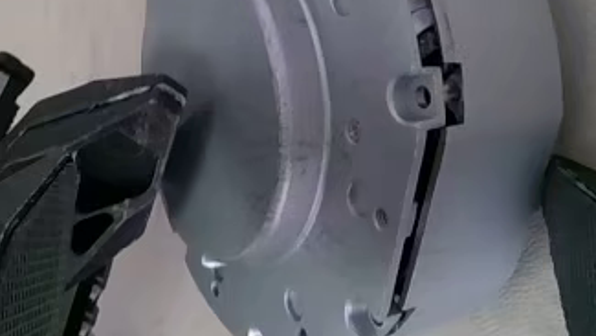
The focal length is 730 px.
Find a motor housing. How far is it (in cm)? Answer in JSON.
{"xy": [485, 89], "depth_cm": 9.0}
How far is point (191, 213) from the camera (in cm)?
13.3
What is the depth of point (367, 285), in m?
0.093
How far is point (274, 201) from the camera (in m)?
0.110
